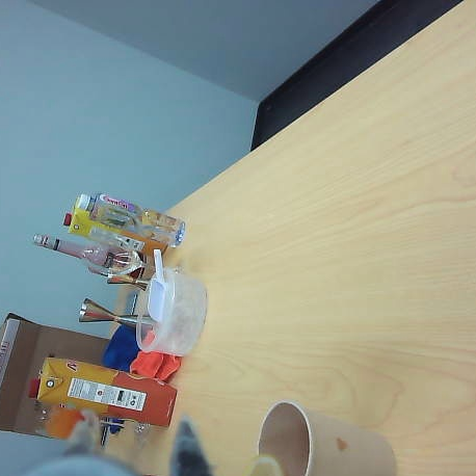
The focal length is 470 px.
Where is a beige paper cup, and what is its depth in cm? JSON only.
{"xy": [332, 459], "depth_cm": 35.7}
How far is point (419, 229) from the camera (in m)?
0.437
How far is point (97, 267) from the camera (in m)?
1.067
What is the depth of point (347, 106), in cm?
60.0
